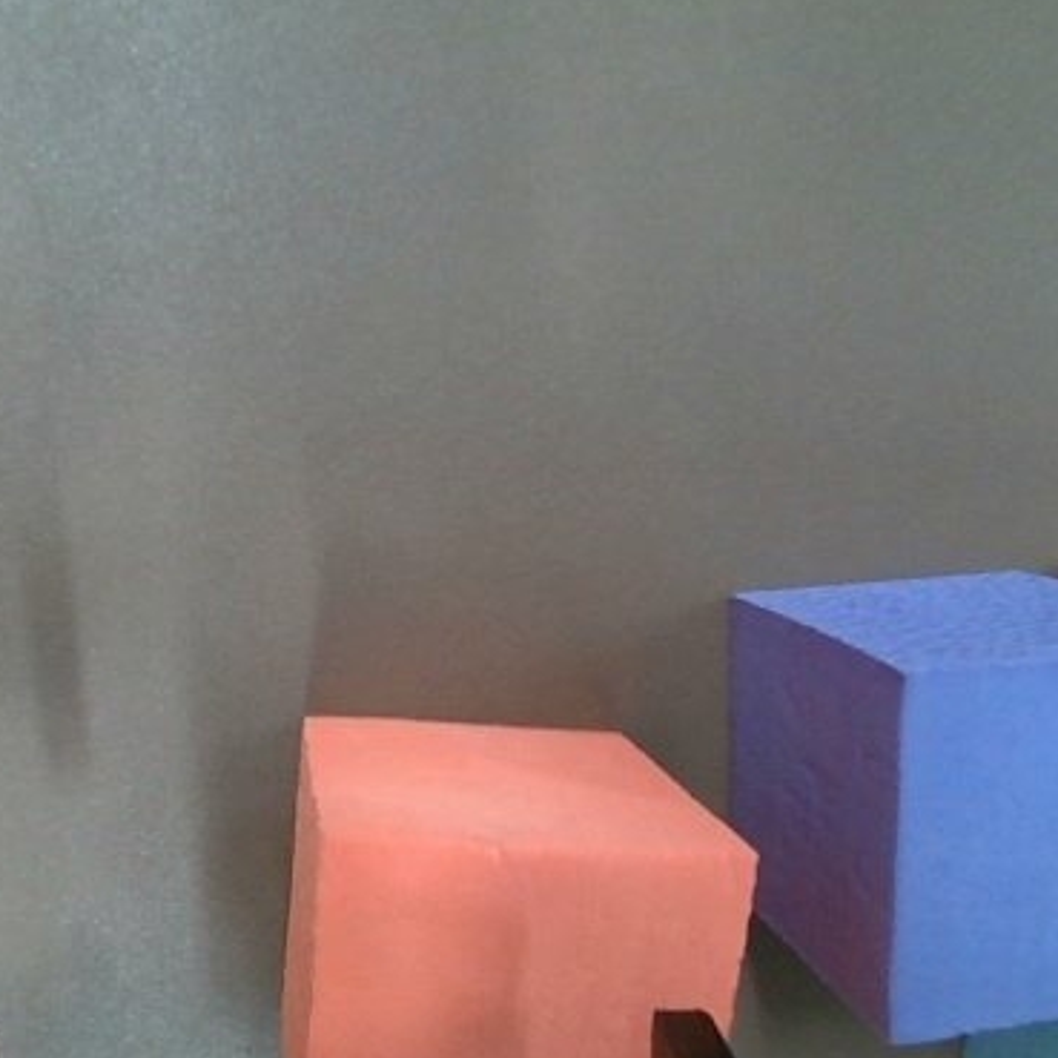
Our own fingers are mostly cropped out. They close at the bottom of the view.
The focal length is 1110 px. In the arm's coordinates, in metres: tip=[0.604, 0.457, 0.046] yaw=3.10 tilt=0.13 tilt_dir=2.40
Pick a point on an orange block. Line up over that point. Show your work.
Orange block: pixel (508, 970)
Going straight down, the gripper lands at: (326, 1033)
Gap right in the picture: about 0.024 m
Gap up in the picture: about 0.016 m
Picture right, in the arm's axes = (cos(yaw), sin(yaw)) = (cos(3.10), sin(3.10)) = (-0.999, 0.042)
Picture up, in the arm's axes = (-sin(yaw), cos(yaw)) = (-0.042, -0.999)
Move = gap right * picture right + gap up * picture up = 0.024 * (-0.999, 0.042) + 0.016 * (-0.042, -0.999) = (-0.025, -0.015) m
Goal = tip + move = (0.604, 0.457) + (-0.025, -0.015) = (0.579, 0.442) m
Length of the move = sqrt((-0.025)^2 + (-0.015)^2) = 0.029 m
Lined up before the move (within 0.02 m)? 0.029 >= 0.02, so no
